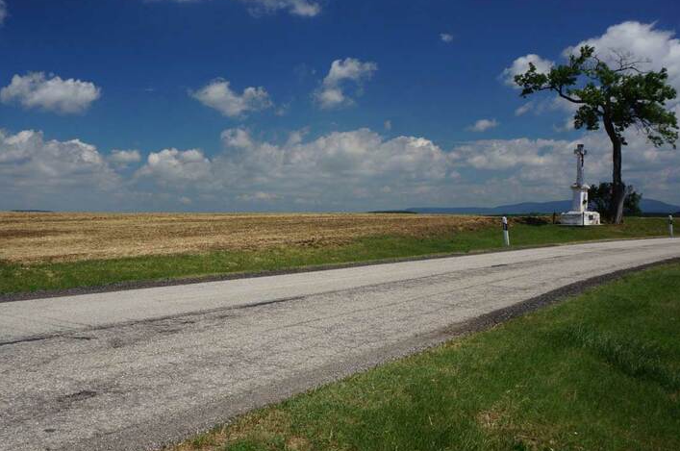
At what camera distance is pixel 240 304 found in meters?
11.3

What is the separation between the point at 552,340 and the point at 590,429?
3.00 m

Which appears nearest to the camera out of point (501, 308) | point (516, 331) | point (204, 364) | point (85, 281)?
point (204, 364)

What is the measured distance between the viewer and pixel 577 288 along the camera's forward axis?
46.2 ft

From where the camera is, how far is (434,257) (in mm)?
23373

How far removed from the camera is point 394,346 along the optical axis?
8208mm

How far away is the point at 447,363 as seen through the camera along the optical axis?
7114 millimetres

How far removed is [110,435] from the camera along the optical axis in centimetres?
488

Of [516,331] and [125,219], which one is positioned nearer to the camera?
[516,331]

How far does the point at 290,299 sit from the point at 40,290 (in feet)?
21.3

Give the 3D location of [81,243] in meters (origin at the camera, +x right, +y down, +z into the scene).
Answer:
(-15.25, 1.09, 32.26)

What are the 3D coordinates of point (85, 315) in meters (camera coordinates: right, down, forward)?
(-4.60, 1.63, 9.94)

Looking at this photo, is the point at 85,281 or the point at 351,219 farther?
the point at 351,219

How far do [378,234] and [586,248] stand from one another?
37.5 ft

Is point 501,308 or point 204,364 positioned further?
point 501,308

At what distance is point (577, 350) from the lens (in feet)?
26.5

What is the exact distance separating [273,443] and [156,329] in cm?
478

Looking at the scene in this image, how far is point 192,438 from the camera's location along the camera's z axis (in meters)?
4.82

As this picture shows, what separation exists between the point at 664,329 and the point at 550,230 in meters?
30.8

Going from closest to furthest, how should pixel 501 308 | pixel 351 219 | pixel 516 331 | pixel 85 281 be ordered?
pixel 516 331 → pixel 501 308 → pixel 85 281 → pixel 351 219

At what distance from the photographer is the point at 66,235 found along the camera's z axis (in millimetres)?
41632

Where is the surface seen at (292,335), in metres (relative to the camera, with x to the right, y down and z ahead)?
(-0.74, 1.69, 8.70)

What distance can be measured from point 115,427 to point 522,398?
161 inches
